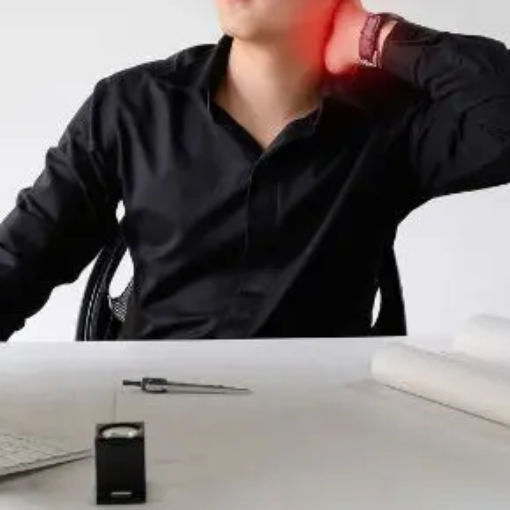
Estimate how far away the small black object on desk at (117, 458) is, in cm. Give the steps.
Endpoints: (119, 422), (121, 504)
Physical span ~ 5.9 cm
Apparent span = sqrt((121 - 119)**2 + (504 - 422)**2) = 82 px
Focal length ~ 1130 px
Distance = focal length * physical span / apparent span = 1130 * 5.9 / 82 = 81.3 cm
